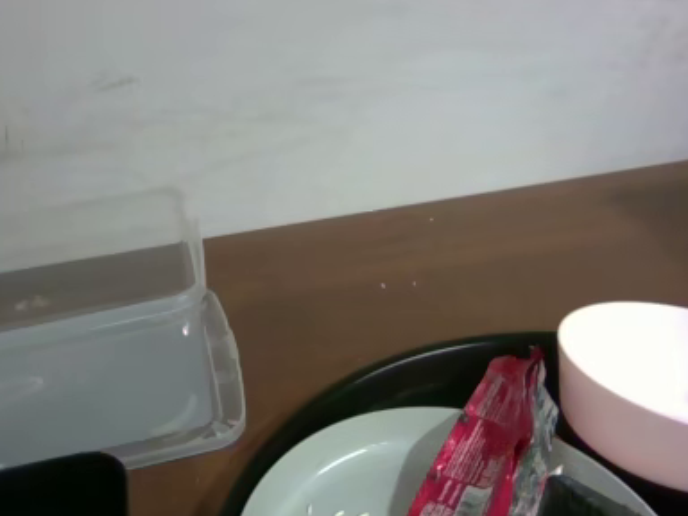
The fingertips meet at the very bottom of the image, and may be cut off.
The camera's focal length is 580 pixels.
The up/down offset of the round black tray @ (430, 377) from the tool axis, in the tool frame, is 0.126 m down.
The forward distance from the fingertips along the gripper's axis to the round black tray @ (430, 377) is 0.234 m.
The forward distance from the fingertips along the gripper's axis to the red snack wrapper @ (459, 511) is 0.122 m.
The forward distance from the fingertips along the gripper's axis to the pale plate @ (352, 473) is 0.167 m.
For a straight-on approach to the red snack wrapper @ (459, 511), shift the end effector 0.090 m to the right and 0.125 m down.
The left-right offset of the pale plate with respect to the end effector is 0.049 m to the right.
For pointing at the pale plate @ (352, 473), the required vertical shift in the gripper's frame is down.
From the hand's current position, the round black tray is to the right.
